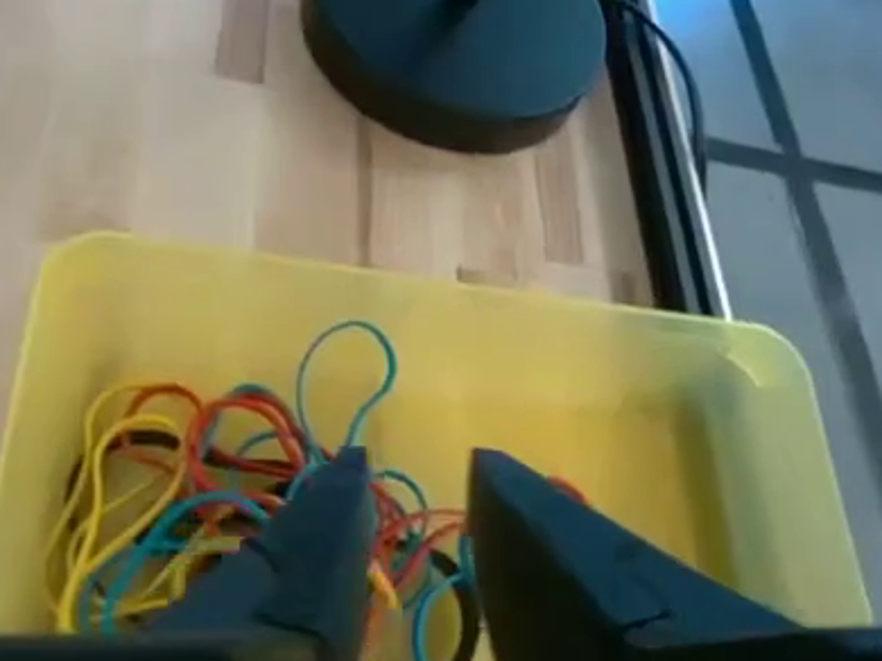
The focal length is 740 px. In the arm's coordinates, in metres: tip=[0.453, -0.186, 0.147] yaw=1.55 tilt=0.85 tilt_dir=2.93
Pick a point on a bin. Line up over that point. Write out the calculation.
Bin: pixel (772, 447)
Going straight down, the gripper lands at: (291, 626)
Error right in the picture ≈ 0.169 m
Error up in the picture ≈ 0.062 m
Picture right, in the arm's axes = (cos(yaw), sin(yaw)) = (cos(1.55), sin(1.55)) = (0.021, 1.000)
Picture up, in the arm's axes = (-sin(yaw), cos(yaw)) = (-1.000, 0.021)
Move = error right × picture right + error up × picture up = 0.169 × (0.021, 1.000) + 0.062 × (-1.000, 0.021) = (-0.058, 0.170) m
Target = tip + move = (0.453, -0.186) + (-0.058, 0.170) = (0.395, -0.016) m
Length of the move = √((-0.058)² + 0.170²) = 0.180 m
Lined up before the move (within 0.02 m)? 0.180 ≥ 0.02, so no
